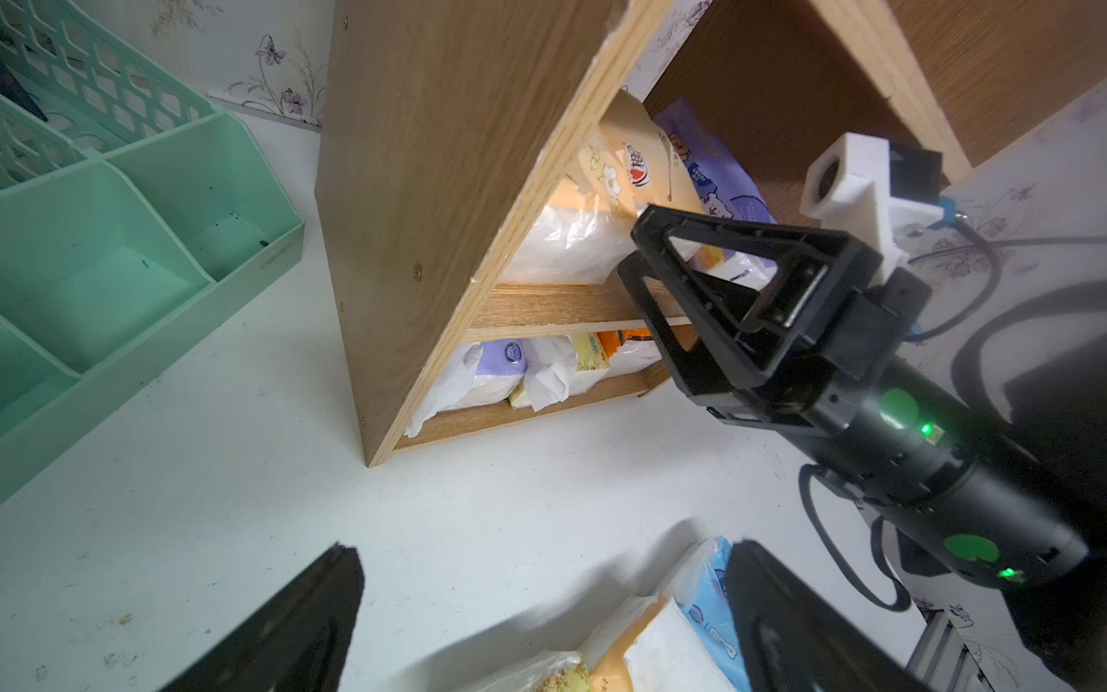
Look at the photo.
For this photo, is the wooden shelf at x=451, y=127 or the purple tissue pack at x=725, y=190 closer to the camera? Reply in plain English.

Checking the wooden shelf at x=451, y=127 against the purple tissue pack at x=725, y=190, the one with less depth is the wooden shelf.

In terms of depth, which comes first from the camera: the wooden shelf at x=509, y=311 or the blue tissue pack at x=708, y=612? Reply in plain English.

The wooden shelf at x=509, y=311 and the blue tissue pack at x=708, y=612 differ in depth, and the closer of them is the wooden shelf.

